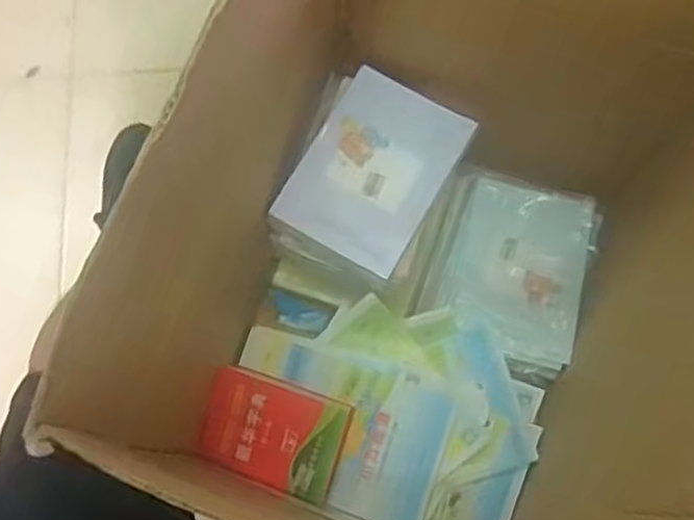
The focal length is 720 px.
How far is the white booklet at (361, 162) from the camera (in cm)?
66.7
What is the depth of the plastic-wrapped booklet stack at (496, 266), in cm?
74.9
